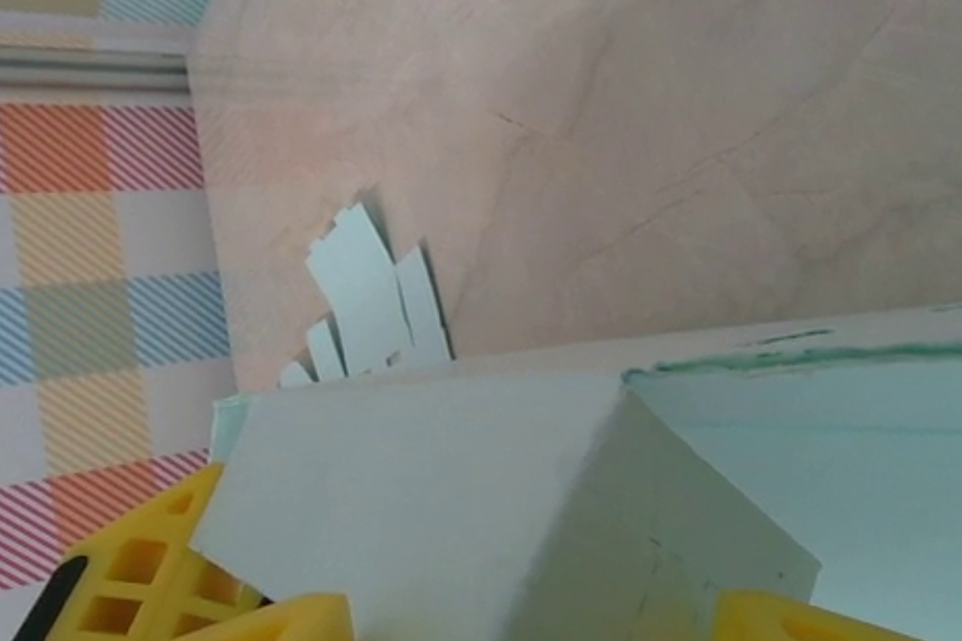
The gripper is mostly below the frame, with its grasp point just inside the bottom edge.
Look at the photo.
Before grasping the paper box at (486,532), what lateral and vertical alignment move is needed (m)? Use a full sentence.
Move 0.005m to the left and 0.012m up to align with the paper box at (486,532).

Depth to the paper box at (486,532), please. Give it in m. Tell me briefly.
That's 0.090m.

